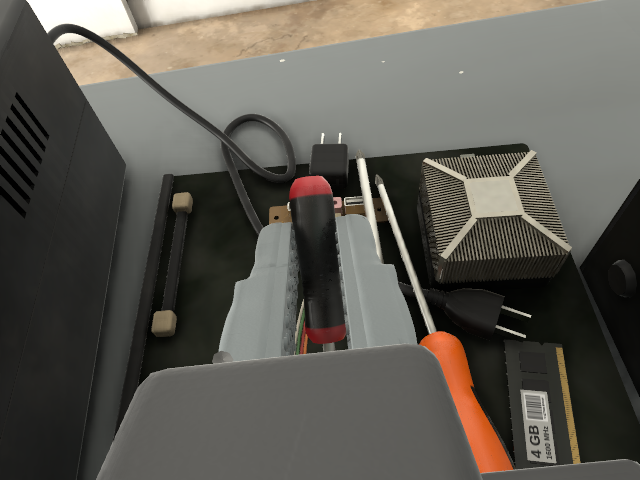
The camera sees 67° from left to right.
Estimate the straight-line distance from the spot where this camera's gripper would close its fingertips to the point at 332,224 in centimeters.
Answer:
1.0

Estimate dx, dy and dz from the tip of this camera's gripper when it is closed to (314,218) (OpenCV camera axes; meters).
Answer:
(-0.001, -0.007, -0.009)

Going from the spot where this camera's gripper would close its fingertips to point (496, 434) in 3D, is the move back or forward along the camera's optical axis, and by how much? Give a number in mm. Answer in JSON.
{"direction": "forward", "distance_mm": 54}

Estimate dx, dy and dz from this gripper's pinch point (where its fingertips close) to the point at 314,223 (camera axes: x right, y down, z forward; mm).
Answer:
(-1, -6, -9)

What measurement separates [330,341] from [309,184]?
5.3 cm

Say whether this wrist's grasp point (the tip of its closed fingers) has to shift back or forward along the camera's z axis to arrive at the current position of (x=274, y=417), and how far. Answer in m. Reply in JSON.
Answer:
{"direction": "back", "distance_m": 0.126}

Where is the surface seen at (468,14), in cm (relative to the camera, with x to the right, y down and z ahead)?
(52.4, -79.6, 171.2)

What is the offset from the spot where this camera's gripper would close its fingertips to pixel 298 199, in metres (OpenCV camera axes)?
(-0.006, -0.014, -0.008)

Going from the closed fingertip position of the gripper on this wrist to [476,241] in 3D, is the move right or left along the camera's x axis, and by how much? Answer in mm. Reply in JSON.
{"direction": "right", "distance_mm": 86}

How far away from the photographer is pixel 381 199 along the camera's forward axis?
0.32m

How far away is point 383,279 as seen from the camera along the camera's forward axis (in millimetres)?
123

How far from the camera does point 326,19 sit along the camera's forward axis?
177.4cm

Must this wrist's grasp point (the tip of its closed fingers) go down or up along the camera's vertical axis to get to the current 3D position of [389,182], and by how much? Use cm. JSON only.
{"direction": "up", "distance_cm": 4.1}

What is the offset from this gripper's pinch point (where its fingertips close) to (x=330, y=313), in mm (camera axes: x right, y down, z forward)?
(5, 24, -8)

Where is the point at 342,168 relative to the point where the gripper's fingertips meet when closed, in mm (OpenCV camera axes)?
(17, -49, 161)

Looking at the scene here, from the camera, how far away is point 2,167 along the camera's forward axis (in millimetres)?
223

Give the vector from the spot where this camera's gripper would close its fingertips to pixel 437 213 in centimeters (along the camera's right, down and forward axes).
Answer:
(6.8, -1.5, 10.6)

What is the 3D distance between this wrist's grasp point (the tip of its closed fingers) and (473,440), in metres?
0.12
